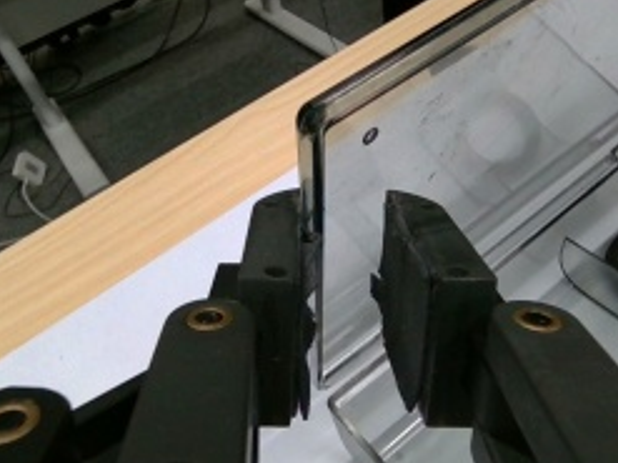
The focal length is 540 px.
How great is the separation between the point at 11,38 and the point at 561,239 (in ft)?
4.771

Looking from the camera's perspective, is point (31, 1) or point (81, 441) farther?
point (31, 1)

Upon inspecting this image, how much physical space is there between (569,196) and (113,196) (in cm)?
26.8

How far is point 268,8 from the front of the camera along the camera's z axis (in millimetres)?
1689

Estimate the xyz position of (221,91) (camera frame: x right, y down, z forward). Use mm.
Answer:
(-246, -394, 1519)

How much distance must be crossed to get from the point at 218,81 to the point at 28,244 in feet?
4.253

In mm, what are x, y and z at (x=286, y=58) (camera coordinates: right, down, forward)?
(-66, -504, 1579)

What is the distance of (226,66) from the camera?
62.92 inches

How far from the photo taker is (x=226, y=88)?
1522mm

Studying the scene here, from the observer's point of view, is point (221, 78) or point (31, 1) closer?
point (31, 1)

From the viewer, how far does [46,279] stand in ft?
1.032

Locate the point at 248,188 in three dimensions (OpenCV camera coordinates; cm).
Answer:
(-3.7, -2.7, 33.8)

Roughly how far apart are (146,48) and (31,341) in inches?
65.23

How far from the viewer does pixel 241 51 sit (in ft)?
5.381

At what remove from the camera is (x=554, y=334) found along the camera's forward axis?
0.233 ft

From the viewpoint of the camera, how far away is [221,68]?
159.4 centimetres

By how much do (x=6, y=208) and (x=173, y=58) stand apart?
674 mm

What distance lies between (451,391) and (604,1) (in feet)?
0.367

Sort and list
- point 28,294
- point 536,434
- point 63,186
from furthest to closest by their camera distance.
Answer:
point 63,186, point 28,294, point 536,434

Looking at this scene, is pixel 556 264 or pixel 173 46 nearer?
pixel 556 264

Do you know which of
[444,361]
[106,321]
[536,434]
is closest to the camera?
[536,434]

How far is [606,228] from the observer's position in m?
0.247

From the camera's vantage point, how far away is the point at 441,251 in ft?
0.285
